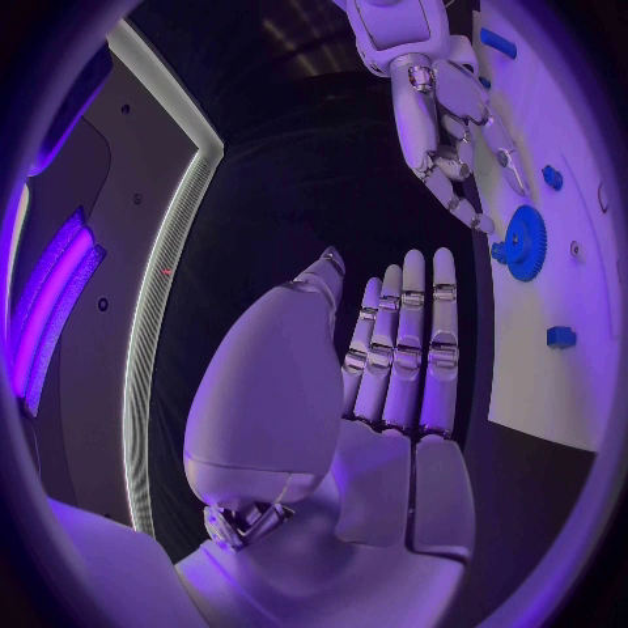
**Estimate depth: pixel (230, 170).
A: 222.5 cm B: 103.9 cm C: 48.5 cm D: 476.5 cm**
B: 103.9 cm

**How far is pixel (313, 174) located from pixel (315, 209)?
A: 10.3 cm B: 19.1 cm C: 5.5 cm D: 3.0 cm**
B: 19.1 cm

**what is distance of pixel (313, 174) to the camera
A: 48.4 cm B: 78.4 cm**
B: 78.4 cm

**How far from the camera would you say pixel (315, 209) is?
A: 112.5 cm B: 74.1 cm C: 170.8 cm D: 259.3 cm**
B: 74.1 cm

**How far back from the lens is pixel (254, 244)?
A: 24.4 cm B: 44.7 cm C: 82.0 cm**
C: 82.0 cm

